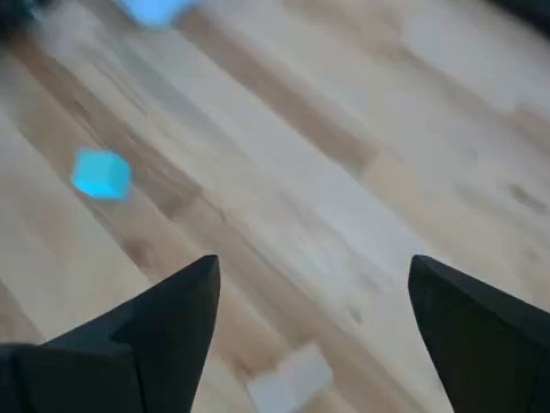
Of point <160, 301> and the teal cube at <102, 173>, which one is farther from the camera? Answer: teal cube at <102, 173>
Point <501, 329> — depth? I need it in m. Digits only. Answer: 0.066
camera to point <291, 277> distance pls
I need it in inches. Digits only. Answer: 11.4
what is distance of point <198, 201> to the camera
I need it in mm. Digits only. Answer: 316
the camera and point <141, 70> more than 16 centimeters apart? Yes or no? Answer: Yes
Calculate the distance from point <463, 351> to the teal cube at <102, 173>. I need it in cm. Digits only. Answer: 28.7
